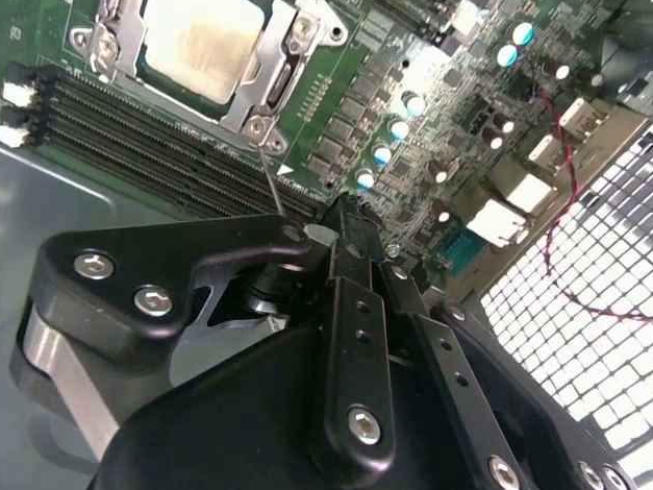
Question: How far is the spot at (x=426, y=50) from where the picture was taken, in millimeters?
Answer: 176 mm

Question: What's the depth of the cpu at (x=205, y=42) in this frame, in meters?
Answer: 0.167 m

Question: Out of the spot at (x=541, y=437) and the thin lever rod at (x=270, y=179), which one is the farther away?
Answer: the thin lever rod at (x=270, y=179)

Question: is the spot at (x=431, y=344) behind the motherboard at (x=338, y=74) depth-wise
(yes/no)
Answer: no

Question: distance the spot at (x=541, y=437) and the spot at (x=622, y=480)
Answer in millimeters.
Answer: 15 mm

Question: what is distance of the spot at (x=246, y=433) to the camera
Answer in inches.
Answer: 2.4 in

